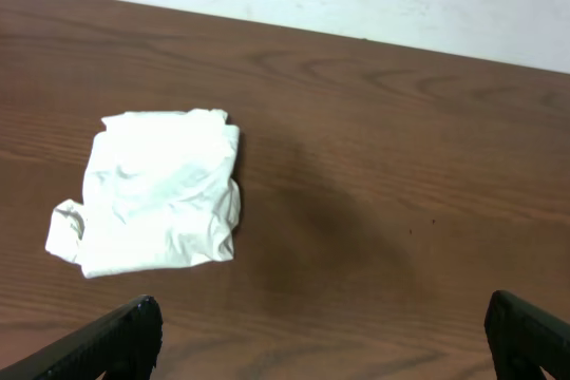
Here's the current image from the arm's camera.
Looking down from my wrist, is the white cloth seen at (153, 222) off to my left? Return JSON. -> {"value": true}
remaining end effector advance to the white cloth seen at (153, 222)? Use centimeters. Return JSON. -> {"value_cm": 22.9}
